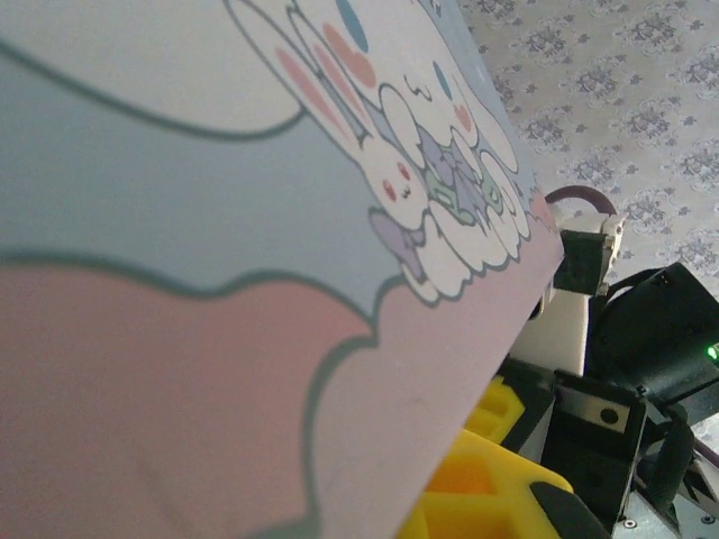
In the real scene, the point at (580, 72) and the point at (684, 162) are separated by 18.1 cm, point to point.
The front-to-back separation from the point at (686, 518) back to the point at (580, 72) is 35.3 cm.
The point at (648, 240) sits 59.6 cm from the camera.
Going straight from the point at (664, 165) to the point at (686, 518) covers 49.4 cm.
